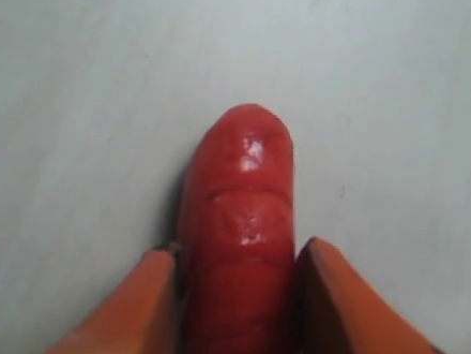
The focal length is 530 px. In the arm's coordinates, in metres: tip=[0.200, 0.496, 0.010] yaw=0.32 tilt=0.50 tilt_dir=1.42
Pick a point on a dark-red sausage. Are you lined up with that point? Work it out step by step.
Dark-red sausage: at (236, 231)
Spot straight below the gripper: (243, 282)
Error right in the picture: about -0.005 m
Error up in the picture: about 0.012 m
Picture right, in the arm's axes = (cos(yaw), sin(yaw)) = (cos(0.32), sin(0.32)) = (0.949, 0.315)
Picture up, in the arm's axes = (-sin(yaw), cos(yaw)) = (-0.315, 0.949)
Move = error right * picture right + error up * picture up = -0.005 * (0.949, 0.315) + 0.012 * (-0.315, 0.949) = (-0.009, 0.010) m
Target = tip + move = (0.200, 0.496) + (-0.009, 0.010) = (0.191, 0.506) m
Length of the move = sqrt((-0.009)^2 + 0.010^2) = 0.013 m
Lined up (within 0.02 m)? 0.013 < 0.02, so yes
